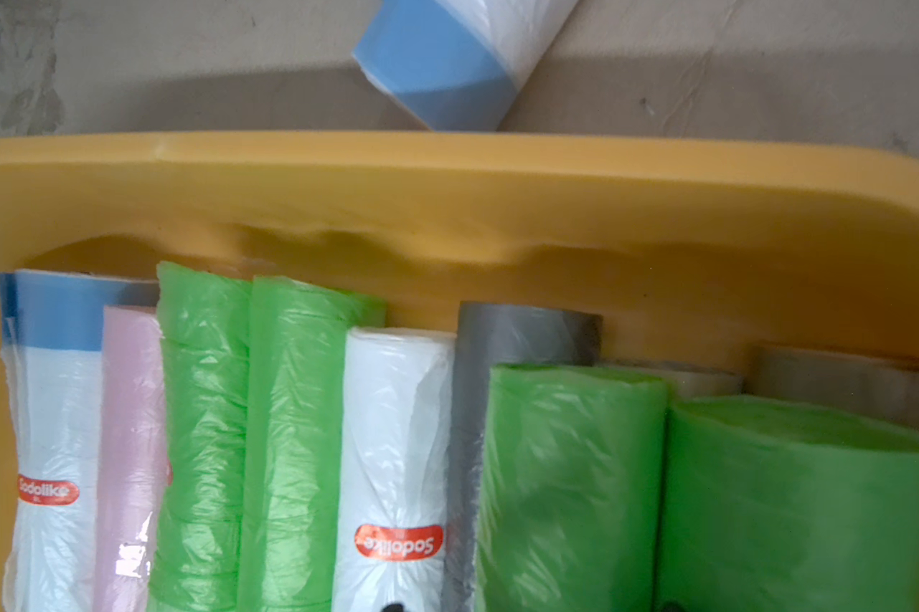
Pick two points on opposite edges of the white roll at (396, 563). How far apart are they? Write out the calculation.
Physical size ≈ 3.5 cm
Edges: (337, 560), (443, 566)
Size in the image = √((443 − 337)² + (566 − 560)²) = 106 px
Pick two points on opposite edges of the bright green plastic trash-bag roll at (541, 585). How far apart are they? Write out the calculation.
Physical size ≈ 3.9 cm
Edges: (478, 580), (651, 596)
Size in the image = √((651 − 478)² + (596 − 580)²) = 174 px
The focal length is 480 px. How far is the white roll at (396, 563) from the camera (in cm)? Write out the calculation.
Depth = focal length × physical size ÷ size in the image = 480 × 3.5 ÷ 106 = 15.8 cm
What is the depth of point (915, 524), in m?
0.09
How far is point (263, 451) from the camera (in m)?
0.17
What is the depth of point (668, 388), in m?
0.10
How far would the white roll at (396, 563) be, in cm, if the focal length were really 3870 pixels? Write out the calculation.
Depth = focal length × physical size ÷ size in the image = 3870 × 3.5 ÷ 106 = 127.8 cm
